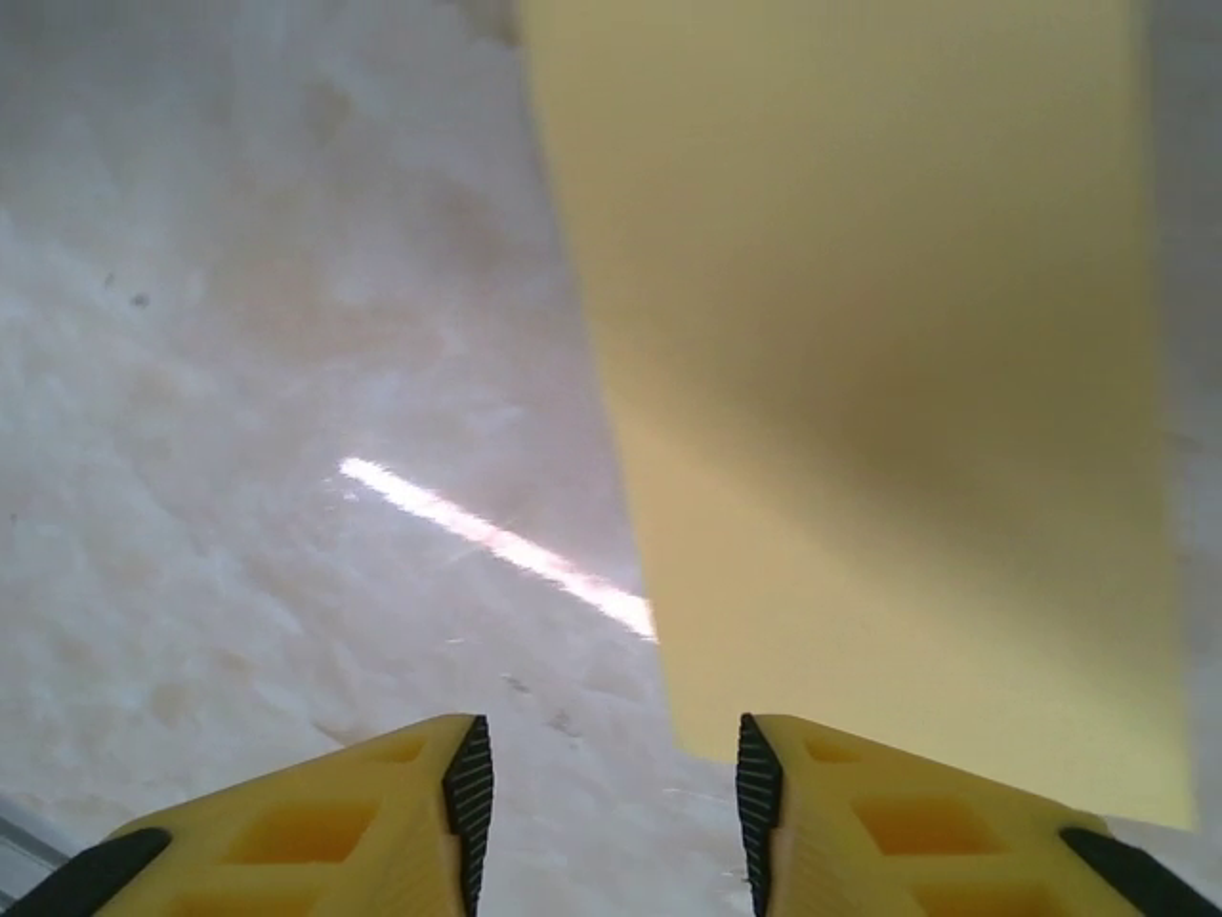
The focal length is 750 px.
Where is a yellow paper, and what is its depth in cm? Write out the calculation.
Position in the image: (860, 228)
Endpoints: (617, 430), (1158, 392)
Size in pixels = √((1158 − 617)² + (430 − 392)²) = 542 px
Physical size ≈ 10.9 cm
Depth = focal length × physical size ÷ size in pixels = 750 × 10.9 ÷ 542 = 15.1 cm
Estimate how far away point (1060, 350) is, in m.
0.15
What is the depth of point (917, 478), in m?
0.16
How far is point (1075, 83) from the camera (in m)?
0.14
